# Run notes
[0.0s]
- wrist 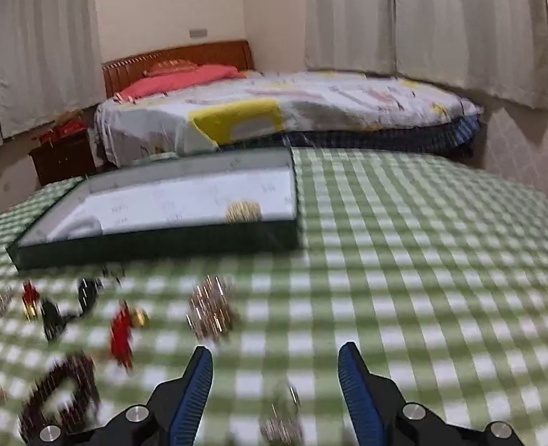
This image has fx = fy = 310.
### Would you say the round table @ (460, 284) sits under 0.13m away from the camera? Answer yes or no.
No.

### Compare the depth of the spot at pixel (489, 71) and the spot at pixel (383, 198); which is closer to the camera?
The nearer one is the spot at pixel (383, 198).

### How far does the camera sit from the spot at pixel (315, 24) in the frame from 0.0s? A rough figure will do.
Maybe 1.9m.

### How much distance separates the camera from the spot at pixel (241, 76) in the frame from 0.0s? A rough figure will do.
2.2m.

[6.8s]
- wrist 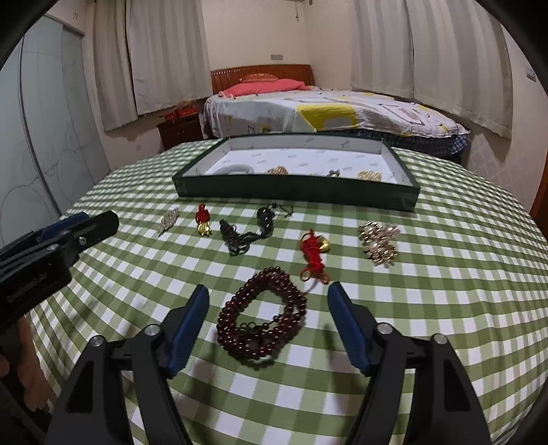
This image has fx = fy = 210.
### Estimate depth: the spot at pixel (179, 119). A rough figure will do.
1.8m or so.

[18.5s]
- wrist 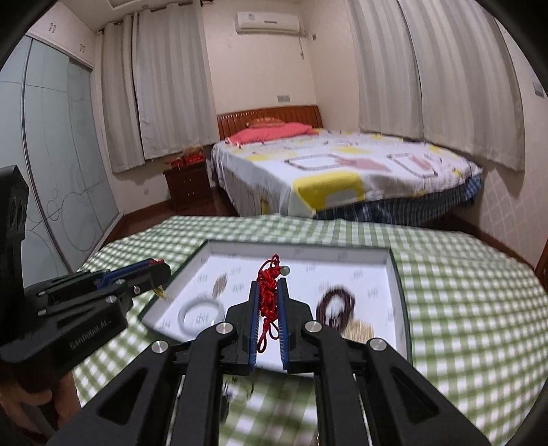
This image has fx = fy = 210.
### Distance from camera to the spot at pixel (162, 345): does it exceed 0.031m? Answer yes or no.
Yes.

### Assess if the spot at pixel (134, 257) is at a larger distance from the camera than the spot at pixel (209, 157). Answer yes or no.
No.

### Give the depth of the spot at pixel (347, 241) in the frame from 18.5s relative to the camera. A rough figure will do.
It's 0.4m away.

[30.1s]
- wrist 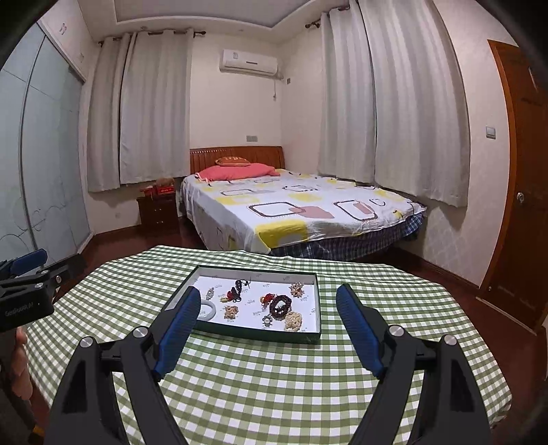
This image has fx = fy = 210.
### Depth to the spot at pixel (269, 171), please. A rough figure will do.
Estimated at 2.4m.

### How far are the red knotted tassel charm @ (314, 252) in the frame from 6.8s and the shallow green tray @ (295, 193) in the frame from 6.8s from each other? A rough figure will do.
It's about 0.1m.

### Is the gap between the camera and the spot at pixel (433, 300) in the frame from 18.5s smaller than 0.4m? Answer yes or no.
Yes.

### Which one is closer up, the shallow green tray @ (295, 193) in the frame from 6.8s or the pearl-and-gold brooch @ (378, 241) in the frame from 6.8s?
The pearl-and-gold brooch, I think.

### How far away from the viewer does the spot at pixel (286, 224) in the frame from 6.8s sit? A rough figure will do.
That's 0.2m.

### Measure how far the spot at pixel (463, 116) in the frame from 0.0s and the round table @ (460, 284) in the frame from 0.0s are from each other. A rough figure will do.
Close to 1.3m.

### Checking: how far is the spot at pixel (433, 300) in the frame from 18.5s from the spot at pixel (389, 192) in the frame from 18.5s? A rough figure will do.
Estimated: 0.5m.

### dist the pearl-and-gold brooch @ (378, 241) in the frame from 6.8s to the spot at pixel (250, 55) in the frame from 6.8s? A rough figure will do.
They're about 2.9m apart.

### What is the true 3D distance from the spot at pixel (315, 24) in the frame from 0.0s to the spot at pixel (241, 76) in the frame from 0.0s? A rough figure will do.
Around 0.7m, point to point.

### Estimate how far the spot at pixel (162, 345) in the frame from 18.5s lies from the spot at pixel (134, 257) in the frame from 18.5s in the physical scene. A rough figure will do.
Looks like 0.5m.

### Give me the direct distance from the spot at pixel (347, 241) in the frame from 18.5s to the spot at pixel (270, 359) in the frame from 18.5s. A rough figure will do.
That's roughly 0.3m.

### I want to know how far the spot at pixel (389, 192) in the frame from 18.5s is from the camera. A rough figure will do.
Depth: 0.6m.

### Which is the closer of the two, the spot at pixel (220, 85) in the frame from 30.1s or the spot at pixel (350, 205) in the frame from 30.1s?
Looks like the spot at pixel (350, 205) in the frame from 30.1s.

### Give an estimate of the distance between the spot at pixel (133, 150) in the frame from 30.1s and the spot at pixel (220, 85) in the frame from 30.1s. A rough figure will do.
I'd say 1.5m.

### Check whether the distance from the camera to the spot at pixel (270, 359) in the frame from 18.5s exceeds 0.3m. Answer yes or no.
No.

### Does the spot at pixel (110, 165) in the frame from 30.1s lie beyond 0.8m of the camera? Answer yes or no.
Yes.

